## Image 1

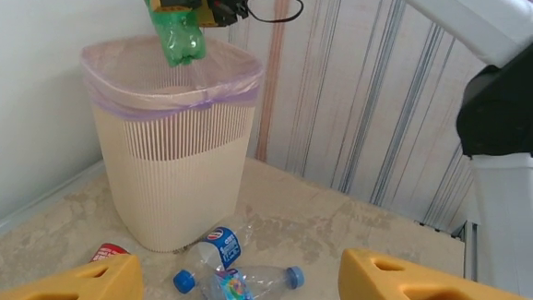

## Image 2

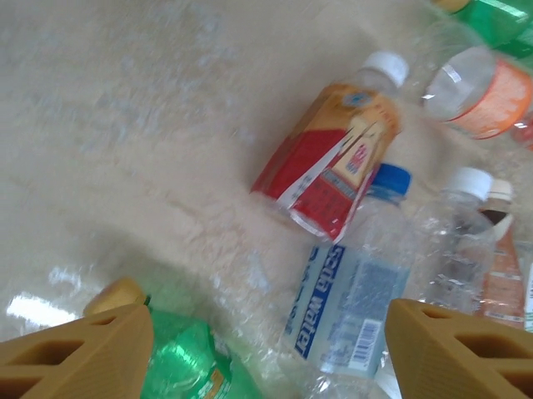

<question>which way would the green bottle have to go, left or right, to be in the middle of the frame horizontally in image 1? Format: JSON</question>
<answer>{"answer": "right"}</answer>
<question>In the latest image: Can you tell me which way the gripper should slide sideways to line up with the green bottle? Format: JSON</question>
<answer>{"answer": "right"}</answer>
